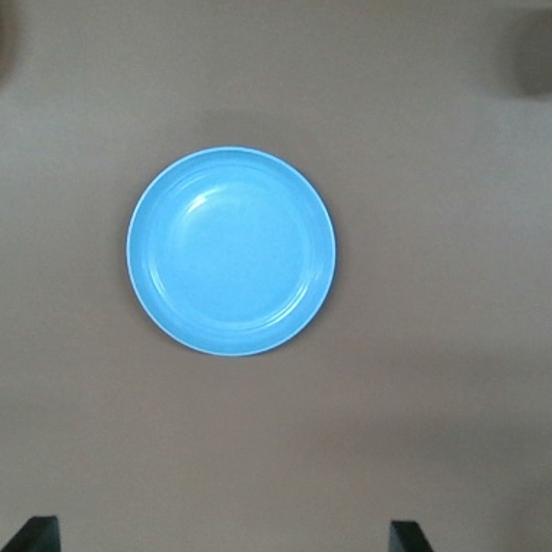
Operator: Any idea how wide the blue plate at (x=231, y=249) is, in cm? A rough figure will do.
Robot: 20cm.
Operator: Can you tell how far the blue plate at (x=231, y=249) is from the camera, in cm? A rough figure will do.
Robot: 55cm.
